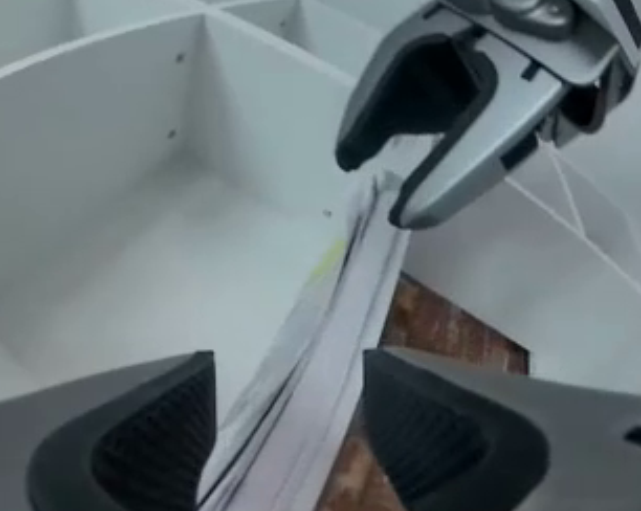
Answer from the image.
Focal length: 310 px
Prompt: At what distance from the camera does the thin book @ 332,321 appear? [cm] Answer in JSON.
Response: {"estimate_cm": 14.6}

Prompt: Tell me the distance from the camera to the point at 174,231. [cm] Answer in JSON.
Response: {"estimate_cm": 40.7}

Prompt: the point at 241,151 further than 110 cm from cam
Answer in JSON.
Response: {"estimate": false}

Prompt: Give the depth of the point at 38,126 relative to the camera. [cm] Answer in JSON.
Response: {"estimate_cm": 20.3}

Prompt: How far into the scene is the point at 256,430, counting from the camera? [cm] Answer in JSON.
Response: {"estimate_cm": 11.5}

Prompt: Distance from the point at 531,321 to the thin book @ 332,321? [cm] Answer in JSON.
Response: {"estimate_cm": 49.4}

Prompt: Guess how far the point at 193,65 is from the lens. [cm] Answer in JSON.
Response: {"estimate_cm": 35.7}

